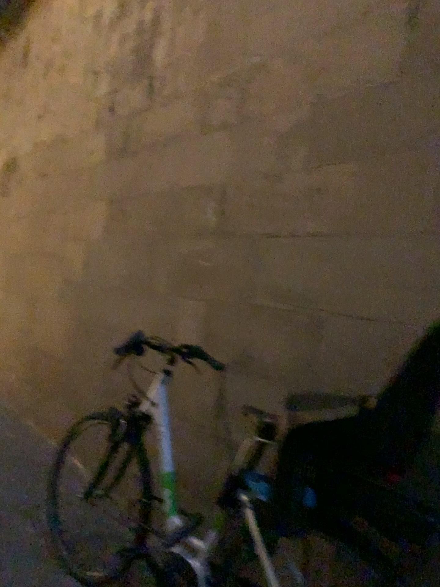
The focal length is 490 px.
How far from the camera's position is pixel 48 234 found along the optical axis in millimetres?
3939

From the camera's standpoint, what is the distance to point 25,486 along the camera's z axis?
2.83 meters

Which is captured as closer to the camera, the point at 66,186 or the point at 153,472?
the point at 153,472

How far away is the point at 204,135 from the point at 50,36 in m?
2.81

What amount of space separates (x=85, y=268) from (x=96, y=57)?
158cm

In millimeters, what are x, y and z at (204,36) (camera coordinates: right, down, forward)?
(-81, -1332, 2607)

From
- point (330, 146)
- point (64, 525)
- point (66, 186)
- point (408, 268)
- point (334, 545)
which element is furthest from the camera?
point (66, 186)

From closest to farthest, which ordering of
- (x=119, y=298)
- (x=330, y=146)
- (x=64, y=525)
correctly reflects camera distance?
1. (x=330, y=146)
2. (x=64, y=525)
3. (x=119, y=298)

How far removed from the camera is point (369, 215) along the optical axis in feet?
5.58

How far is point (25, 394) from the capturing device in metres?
3.95

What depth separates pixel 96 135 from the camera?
3457mm

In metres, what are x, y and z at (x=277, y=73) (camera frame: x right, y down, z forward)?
(0.25, -0.93, 2.14)

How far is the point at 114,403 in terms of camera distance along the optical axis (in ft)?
9.32

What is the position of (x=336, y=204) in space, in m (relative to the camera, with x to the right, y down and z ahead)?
(0.44, -0.31, 1.81)

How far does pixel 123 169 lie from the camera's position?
10.1ft

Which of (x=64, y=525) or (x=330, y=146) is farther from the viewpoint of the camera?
(x=64, y=525)

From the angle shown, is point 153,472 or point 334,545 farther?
point 153,472

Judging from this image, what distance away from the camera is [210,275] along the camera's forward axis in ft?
7.67

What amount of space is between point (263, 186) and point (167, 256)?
0.74 meters

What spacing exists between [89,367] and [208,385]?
3.90 feet

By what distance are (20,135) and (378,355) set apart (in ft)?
14.2

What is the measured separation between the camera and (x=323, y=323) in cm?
180

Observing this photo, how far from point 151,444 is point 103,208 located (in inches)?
61.9
